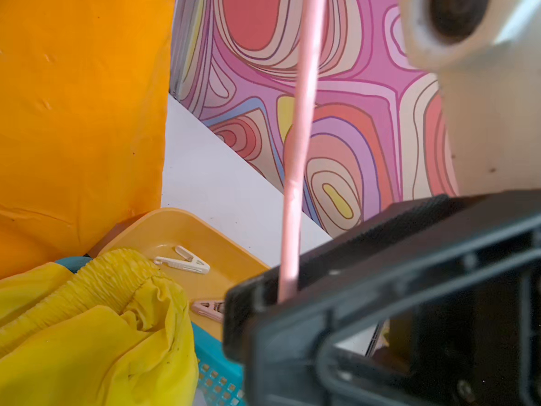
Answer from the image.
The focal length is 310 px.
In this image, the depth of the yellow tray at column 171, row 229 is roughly 46.6 cm.
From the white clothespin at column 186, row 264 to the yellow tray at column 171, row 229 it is 5.4 cm.
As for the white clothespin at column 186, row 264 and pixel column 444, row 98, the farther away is the white clothespin at column 186, row 264.
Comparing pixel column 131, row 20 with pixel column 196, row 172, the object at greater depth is pixel column 196, row 172.
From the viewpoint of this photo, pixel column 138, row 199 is 41.5 cm away.
